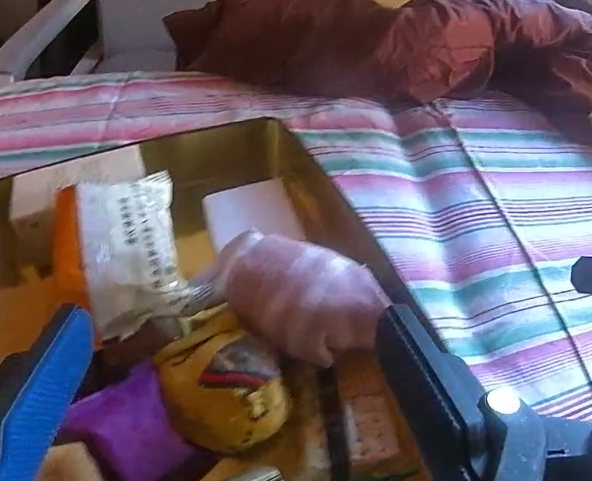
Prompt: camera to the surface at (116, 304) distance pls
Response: 7.7in

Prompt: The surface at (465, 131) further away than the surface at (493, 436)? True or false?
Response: true

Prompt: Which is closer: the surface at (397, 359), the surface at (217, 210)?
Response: the surface at (397, 359)

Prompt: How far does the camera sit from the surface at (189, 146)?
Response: 12.6in

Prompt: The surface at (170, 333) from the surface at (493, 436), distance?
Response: 7.8in

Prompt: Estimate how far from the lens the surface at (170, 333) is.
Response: 9.4in

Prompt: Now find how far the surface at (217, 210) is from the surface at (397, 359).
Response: 8.5in

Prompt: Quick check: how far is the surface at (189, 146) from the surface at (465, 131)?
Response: 11.1in

